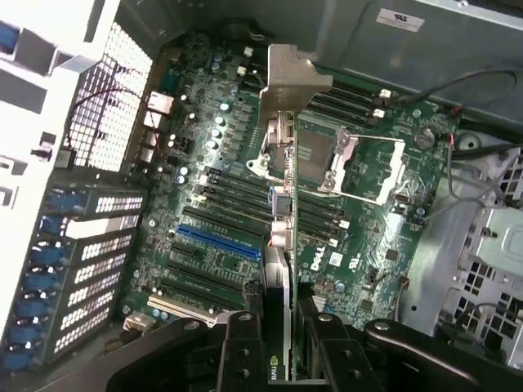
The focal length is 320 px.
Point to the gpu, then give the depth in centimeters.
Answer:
(278,269), 14.7 centimeters

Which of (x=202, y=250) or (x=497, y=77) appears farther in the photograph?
(x=202, y=250)

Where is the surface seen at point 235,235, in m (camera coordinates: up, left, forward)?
(-0.037, 0.027, 0.340)

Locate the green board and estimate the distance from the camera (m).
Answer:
(220, 164), 0.341 m

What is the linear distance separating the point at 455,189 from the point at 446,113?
0.259 ft

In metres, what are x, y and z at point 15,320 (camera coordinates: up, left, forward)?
(-0.087, 0.177, 0.229)

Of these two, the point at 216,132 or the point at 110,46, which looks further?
the point at 216,132

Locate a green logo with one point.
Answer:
[275, 359]

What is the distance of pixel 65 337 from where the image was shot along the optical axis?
26.8cm

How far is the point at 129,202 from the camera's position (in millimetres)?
310

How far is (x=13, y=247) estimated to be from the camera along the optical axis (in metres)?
0.200

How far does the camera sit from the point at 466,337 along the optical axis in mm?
259

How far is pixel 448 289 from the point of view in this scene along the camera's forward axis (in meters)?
0.340

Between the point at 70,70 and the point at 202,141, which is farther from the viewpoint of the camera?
the point at 202,141

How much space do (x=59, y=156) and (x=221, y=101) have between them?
17.8 centimetres

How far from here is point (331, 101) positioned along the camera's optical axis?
33.0 cm

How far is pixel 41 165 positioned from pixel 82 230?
64mm

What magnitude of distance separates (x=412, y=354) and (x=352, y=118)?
274mm

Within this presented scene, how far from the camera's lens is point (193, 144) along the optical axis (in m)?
0.343

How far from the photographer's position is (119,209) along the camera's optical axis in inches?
11.49
